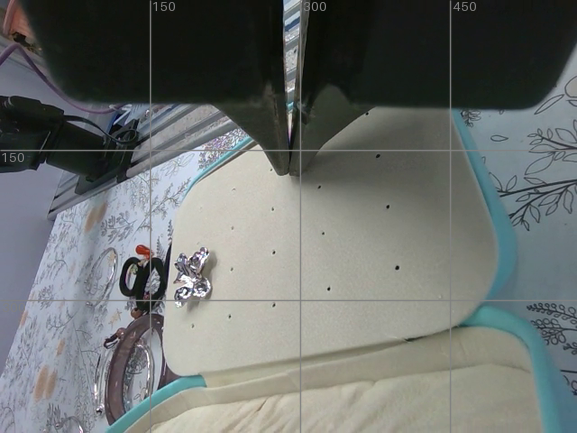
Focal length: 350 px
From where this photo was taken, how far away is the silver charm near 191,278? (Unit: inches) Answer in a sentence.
From the look of it, the silver charm near 191,278 is 6.5 inches from the camera.
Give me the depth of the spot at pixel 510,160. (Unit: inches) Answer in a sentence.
The distance from the camera to the spot at pixel 510,160 is 4.8 inches.
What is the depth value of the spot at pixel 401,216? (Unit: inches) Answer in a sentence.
The spot at pixel 401,216 lies at roughly 4.2 inches from the camera.
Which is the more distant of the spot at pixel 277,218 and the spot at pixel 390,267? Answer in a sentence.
Comparing the spot at pixel 390,267 and the spot at pixel 277,218, the more distant object is the spot at pixel 277,218.
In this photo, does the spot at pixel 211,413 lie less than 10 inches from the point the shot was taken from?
yep
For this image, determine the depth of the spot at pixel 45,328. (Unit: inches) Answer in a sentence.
The range from the camera to the spot at pixel 45,328 is 18.4 inches.
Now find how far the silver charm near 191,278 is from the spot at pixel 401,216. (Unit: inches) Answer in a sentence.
The direct distance between the spot at pixel 401,216 and the silver charm near 191,278 works out to 4.1 inches.
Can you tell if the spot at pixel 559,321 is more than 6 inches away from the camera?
nope
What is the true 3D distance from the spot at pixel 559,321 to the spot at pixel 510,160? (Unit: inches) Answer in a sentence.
Measured point to point, the spot at pixel 559,321 and the spot at pixel 510,160 are 2.1 inches apart.
